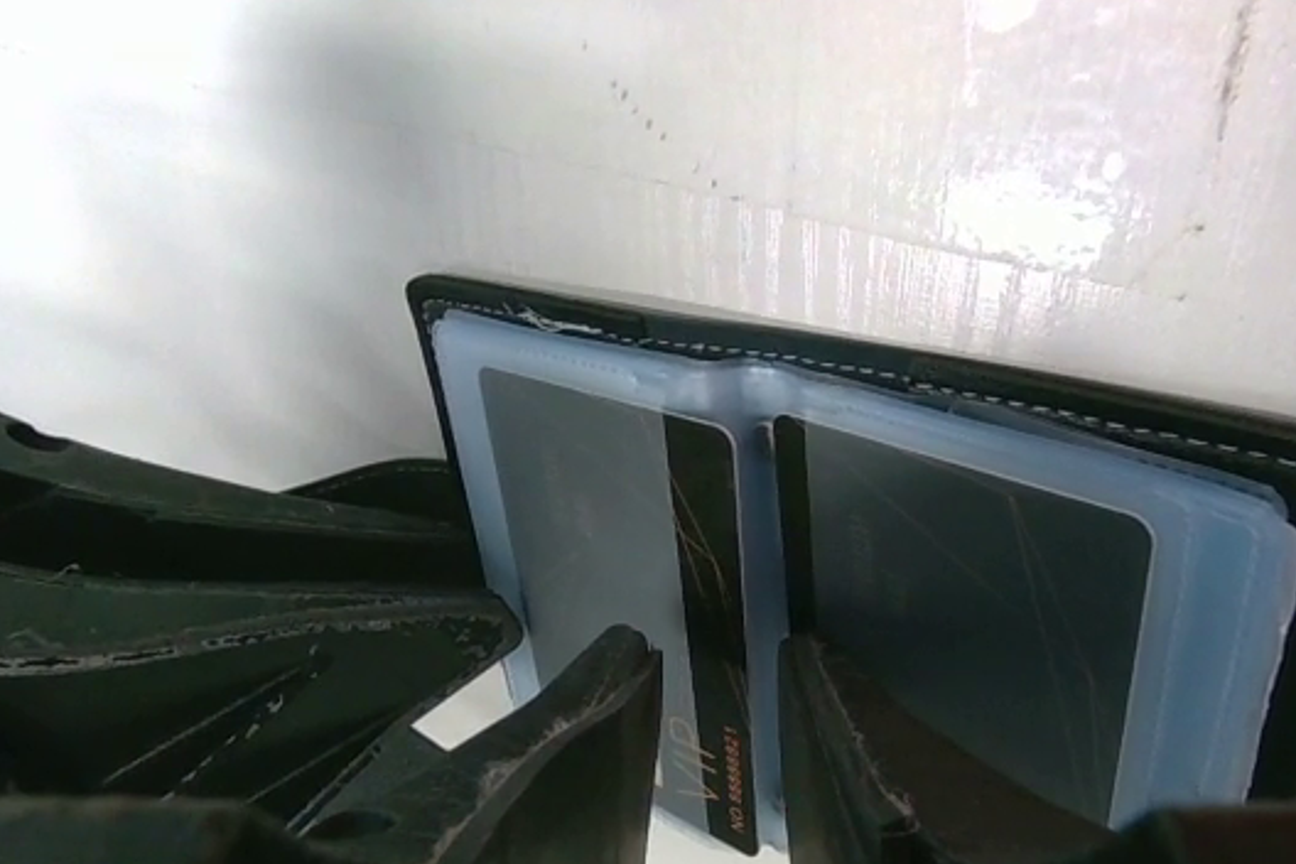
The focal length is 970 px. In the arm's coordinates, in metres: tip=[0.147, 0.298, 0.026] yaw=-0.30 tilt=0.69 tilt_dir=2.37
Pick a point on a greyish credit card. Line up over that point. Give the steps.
Greyish credit card: pixel (619, 494)
Going straight down, the gripper lands at: (736, 631)
Offset right in the picture ≈ -0.024 m
Offset up in the picture ≈ 0.016 m
Picture right, in the arm's axes = (cos(yaw), sin(yaw)) = (cos(-0.30), sin(-0.30)) = (0.955, -0.296)
Picture up, in the arm's axes = (-sin(yaw), cos(yaw)) = (0.296, 0.955)
Move = offset right × picture right + offset up × picture up = -0.024 × (0.955, -0.296) + 0.016 × (0.296, 0.955) = (-0.018, 0.022) m
Target = tip + move = (0.147, 0.298) + (-0.018, 0.022) = (0.129, 0.320) m
Length of the move = √((-0.018)² + 0.022²) = 0.028 m
Lined up before moving (within 0.02 m)? 0.028 ≥ 0.02, so no
